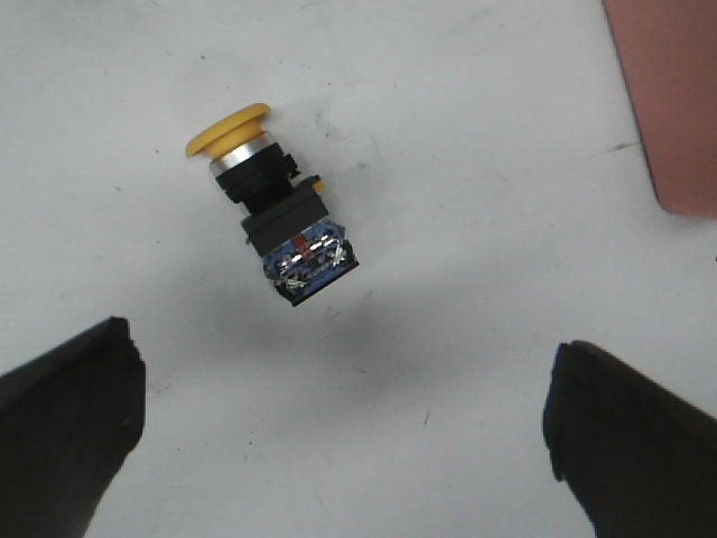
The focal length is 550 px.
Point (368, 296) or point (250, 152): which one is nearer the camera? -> Point (250, 152) is nearer the lens.
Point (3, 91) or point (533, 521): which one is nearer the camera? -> Point (3, 91) is nearer the lens.
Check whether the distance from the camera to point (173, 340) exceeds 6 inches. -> yep
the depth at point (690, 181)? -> Roughly 9.6 inches from the viewpoint.
